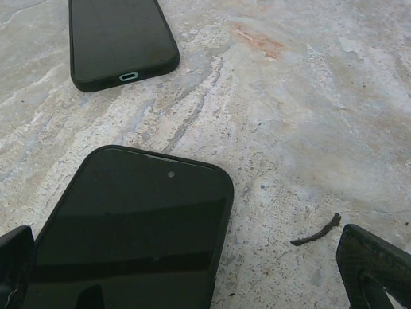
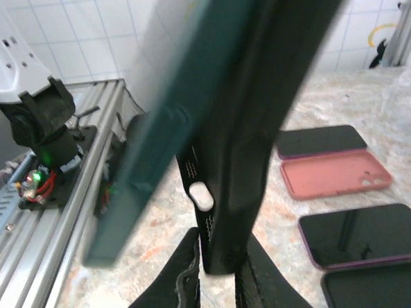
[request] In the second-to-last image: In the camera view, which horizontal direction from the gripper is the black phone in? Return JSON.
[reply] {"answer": "left"}
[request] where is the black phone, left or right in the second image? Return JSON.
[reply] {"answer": "right"}
